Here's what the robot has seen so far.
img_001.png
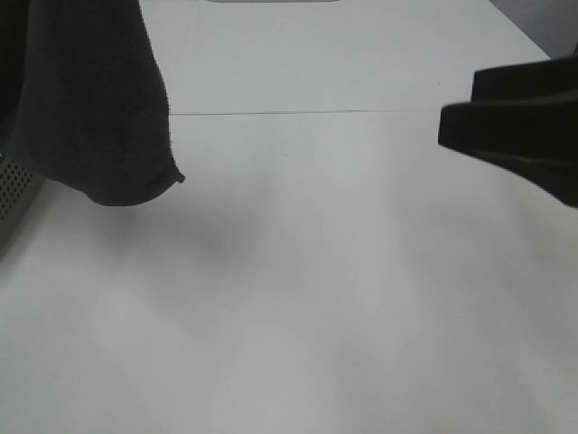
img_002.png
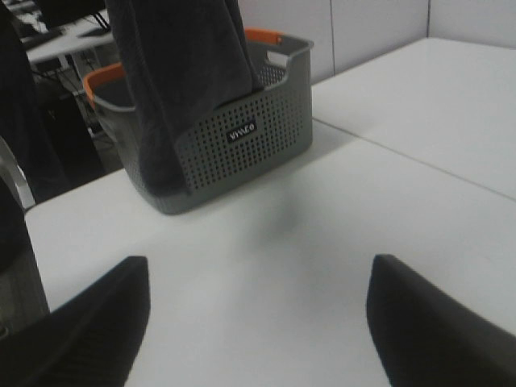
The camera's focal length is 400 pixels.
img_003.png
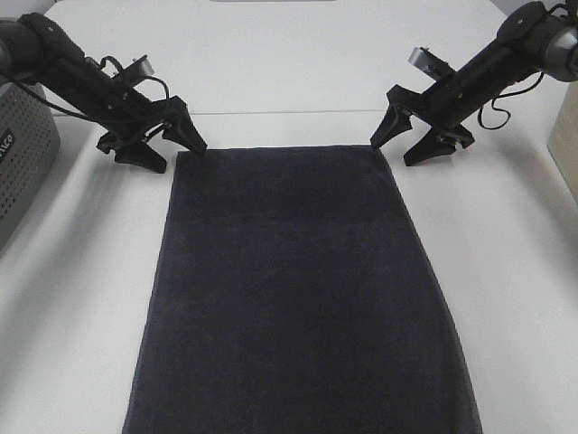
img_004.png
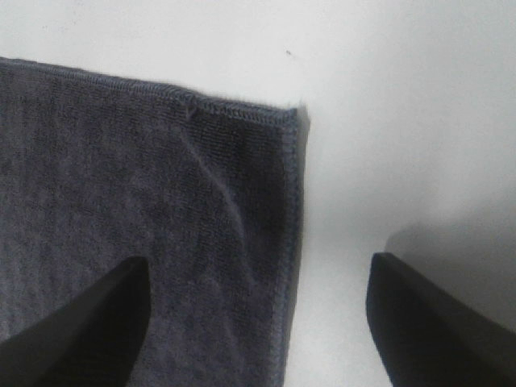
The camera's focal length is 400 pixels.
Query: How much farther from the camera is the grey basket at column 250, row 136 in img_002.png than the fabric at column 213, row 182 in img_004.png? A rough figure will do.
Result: 40cm
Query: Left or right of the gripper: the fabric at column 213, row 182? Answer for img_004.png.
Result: left
